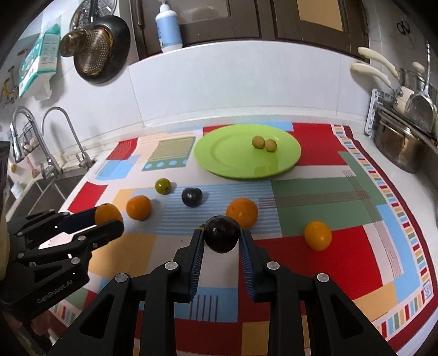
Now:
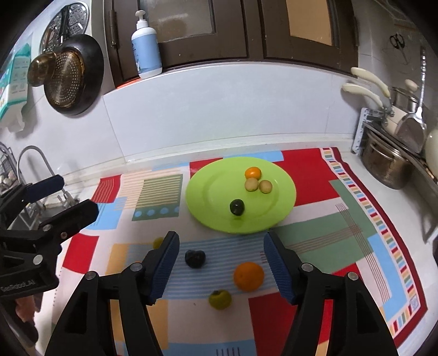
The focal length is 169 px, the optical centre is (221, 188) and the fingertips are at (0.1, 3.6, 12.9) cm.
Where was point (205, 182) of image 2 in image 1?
[214, 141]
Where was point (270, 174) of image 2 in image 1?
[278, 137]
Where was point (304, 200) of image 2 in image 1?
[310, 162]
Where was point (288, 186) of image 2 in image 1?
[293, 146]
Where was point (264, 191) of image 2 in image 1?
[268, 148]
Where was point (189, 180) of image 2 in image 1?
[200, 139]
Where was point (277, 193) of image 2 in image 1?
[282, 152]
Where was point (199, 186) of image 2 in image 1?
[208, 143]
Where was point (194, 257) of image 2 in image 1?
[190, 193]
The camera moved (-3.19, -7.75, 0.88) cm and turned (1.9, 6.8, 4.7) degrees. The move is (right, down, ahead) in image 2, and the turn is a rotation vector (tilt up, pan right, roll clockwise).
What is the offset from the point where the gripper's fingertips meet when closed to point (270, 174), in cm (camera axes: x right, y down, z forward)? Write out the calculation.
In image 1: (278, 137)
Lens distortion: too large to triangulate
Depth ≈ 35.8 cm
Right of the camera ≈ 10.8 cm
Down from the camera ≈ -3.1 cm
From the fingertips = (right, down, depth) − fingertips = (10.8, -3.1, 35.8) − (0.1, 3.6, 12.9) = (10.7, -6.7, 22.9) cm
Would closing now pinch that exact spot? no
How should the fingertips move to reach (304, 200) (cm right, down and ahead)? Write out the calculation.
In image 1: (310, 162)
Lens distortion: too large to triangulate
Depth ≈ 30.8 cm
Right of the camera ≈ 16.7 cm
Down from the camera ≈ 2.4 cm
From the fingertips = (right, down, depth) − fingertips = (16.7, 2.4, 30.8) − (0.1, 3.6, 12.9) = (16.6, -1.2, 17.9) cm
Would closing now pinch that exact spot? no
